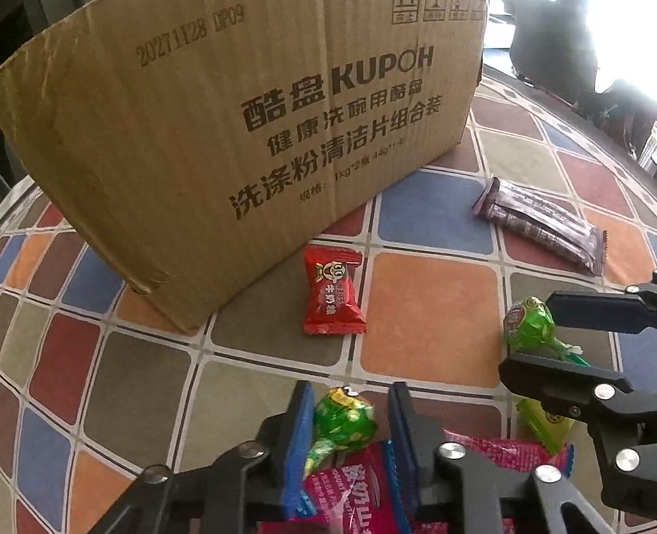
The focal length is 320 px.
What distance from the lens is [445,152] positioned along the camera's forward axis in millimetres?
220

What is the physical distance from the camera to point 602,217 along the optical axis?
0.580 ft

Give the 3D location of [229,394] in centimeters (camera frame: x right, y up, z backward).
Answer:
(-4.7, -5.8, -13.6)

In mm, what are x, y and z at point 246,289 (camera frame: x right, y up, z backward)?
(-44, -12, -167)

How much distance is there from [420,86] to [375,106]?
0.108 ft

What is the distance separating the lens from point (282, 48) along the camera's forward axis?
0.287ft

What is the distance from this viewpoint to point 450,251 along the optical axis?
0.552 feet

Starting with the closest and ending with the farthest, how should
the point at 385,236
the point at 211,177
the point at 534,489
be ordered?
the point at 534,489
the point at 211,177
the point at 385,236

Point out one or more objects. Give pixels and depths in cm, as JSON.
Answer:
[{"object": "cardboard box", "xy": [250, 127], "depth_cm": 10.3}, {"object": "red candy", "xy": [331, 292], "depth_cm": 14.5}, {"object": "green lollipop", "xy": [342, 425], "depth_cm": 10.1}]

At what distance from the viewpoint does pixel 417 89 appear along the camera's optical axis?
144mm

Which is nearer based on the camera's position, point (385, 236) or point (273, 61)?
point (273, 61)

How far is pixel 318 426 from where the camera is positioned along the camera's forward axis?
0.105 metres

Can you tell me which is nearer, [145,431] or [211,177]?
[211,177]

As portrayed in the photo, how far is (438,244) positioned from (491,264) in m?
0.032

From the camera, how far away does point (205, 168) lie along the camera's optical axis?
0.102m

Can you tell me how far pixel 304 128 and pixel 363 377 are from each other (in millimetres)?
108

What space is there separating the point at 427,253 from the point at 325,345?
74 mm

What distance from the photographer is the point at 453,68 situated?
0.147 metres
